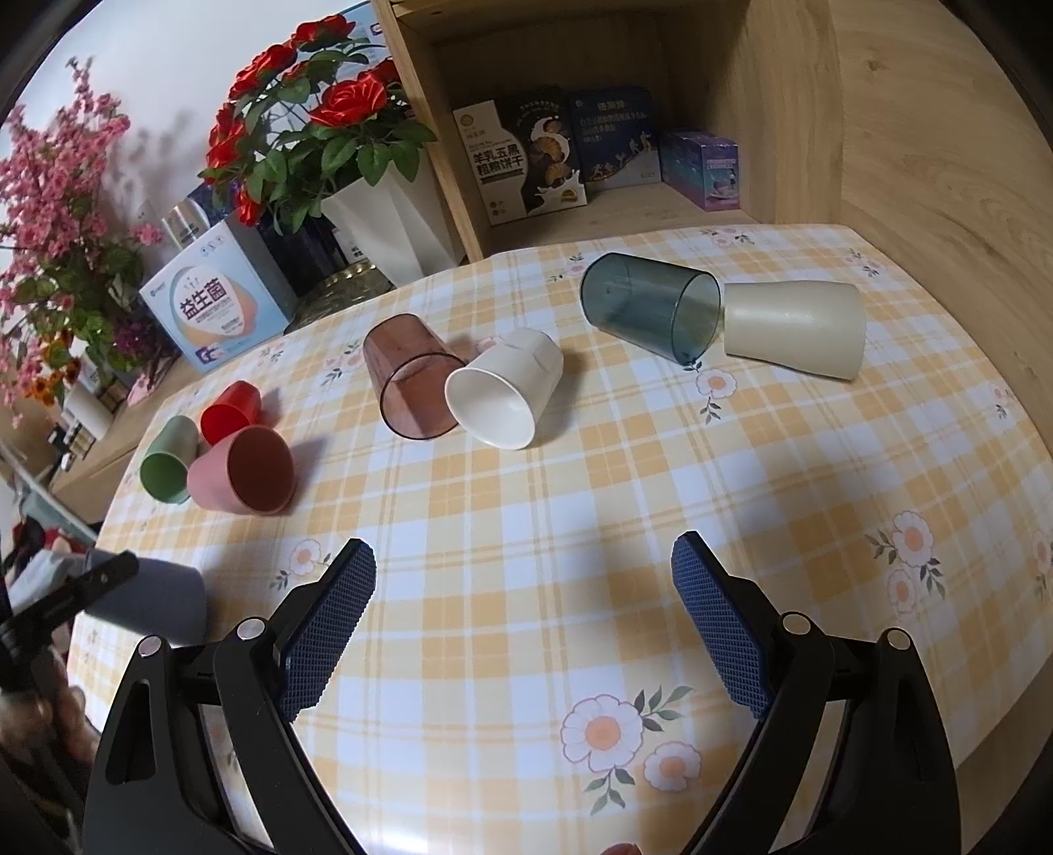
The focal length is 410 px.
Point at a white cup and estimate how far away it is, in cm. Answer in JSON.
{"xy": [495, 411], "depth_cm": 27.7}
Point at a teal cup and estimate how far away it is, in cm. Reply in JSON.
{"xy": [173, 449], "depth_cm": 32.2}
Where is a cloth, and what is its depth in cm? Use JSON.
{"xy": [524, 681], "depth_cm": 17.6}
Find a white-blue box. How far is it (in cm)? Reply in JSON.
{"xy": [221, 298], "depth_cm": 53.2}
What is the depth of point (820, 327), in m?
0.210
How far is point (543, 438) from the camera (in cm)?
27.4
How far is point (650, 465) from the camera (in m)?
0.238
